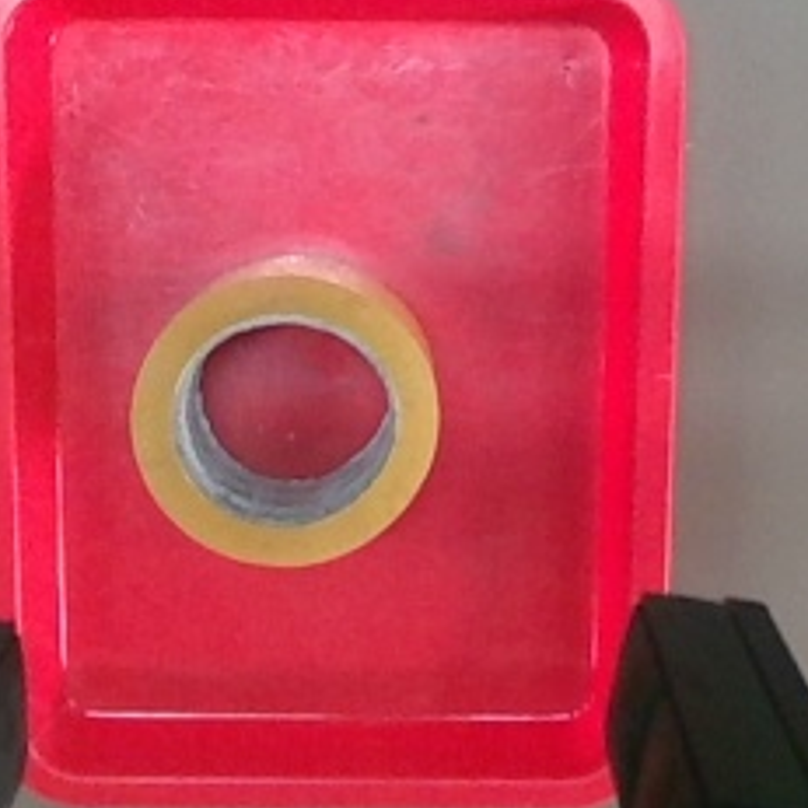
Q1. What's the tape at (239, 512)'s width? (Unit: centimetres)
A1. 11.5 cm

